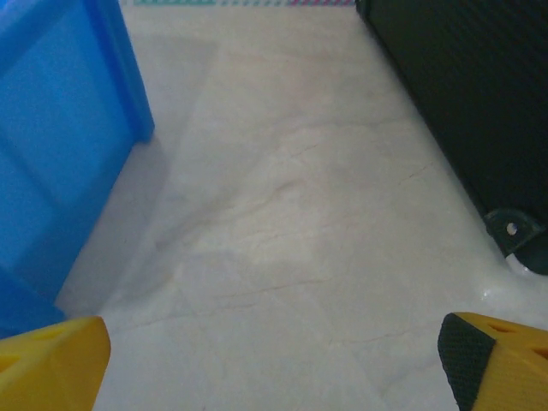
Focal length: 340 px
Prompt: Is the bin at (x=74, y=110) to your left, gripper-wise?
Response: Yes.

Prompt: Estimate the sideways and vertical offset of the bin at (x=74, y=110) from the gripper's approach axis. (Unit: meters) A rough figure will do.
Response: Left 0.09 m, up 0.04 m.

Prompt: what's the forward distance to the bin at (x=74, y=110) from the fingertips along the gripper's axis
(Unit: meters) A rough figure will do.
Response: ~0.09 m.

